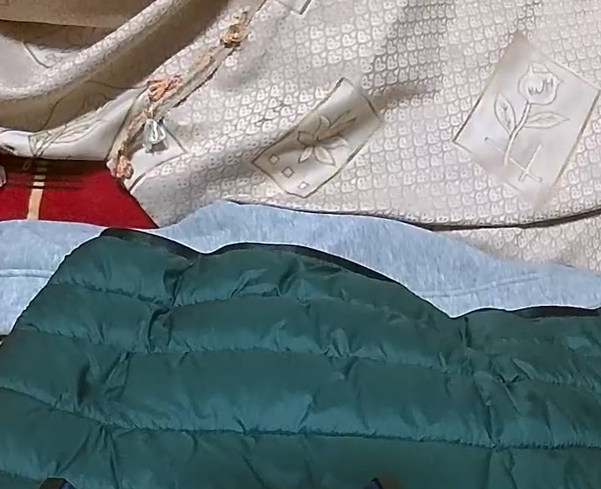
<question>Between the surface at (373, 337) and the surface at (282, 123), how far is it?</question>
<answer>Around 28.4 centimetres.</answer>
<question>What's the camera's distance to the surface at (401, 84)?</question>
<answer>Around 48.6 centimetres.</answer>
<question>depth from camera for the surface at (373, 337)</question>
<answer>Around 22.3 centimetres.</answer>
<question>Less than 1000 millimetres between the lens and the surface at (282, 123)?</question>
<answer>Yes.</answer>
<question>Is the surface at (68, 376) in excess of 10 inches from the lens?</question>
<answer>No.</answer>
